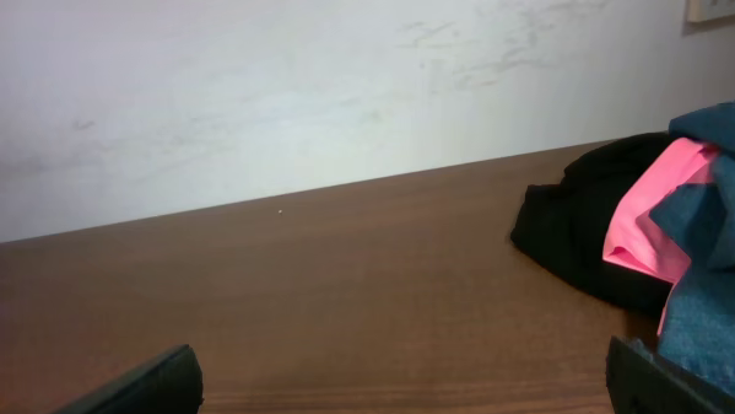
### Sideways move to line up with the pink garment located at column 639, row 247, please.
0.186 meters right

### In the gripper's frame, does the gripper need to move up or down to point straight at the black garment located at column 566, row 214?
down

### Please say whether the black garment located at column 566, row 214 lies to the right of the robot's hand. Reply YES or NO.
YES

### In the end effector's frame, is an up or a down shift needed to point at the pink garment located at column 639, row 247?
down

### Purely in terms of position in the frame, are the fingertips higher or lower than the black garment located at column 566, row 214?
lower

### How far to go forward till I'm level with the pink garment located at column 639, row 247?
0.189 meters

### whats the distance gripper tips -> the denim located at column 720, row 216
0.275 meters

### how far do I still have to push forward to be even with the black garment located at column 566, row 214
0.273 meters

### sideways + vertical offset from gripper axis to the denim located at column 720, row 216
0.216 meters right and 0.034 meters down

